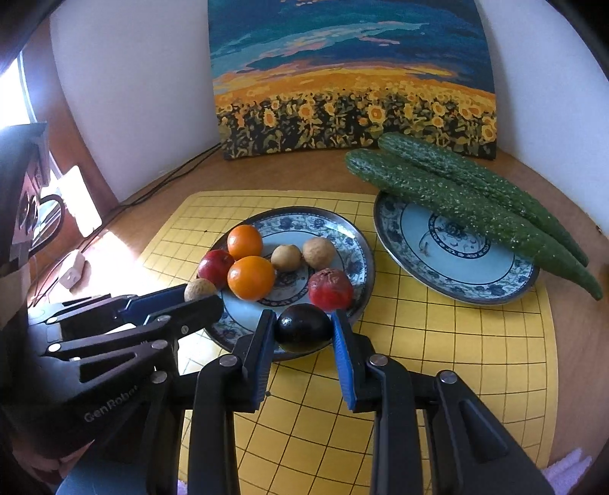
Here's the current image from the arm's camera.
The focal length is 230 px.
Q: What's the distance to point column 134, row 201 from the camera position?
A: Around 0.40 meters
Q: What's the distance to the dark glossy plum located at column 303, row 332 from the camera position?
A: Around 0.11 meters
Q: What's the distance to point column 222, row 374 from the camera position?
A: Around 0.07 meters
